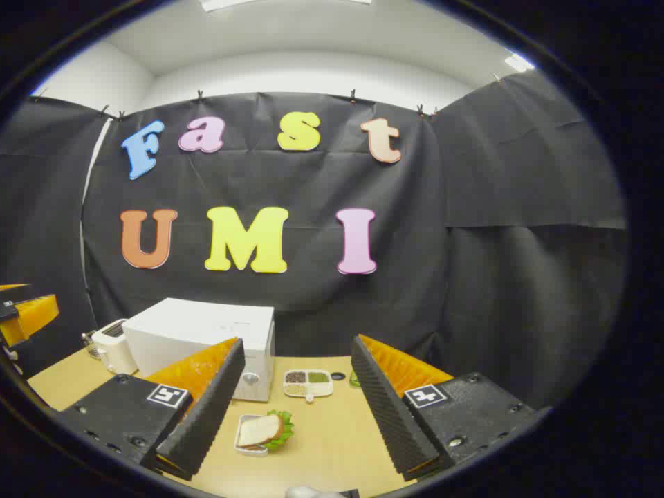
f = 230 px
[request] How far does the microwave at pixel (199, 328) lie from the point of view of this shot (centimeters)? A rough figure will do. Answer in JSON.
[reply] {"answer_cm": 47}
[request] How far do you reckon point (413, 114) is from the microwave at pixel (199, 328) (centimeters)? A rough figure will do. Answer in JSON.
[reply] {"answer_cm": 144}
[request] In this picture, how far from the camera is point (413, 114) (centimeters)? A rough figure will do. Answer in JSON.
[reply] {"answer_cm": 95}
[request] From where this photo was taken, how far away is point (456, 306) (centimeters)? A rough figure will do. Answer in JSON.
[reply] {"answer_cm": 86}
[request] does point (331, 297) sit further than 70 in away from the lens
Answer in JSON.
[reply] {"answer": false}
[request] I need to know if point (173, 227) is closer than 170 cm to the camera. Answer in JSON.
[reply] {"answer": true}
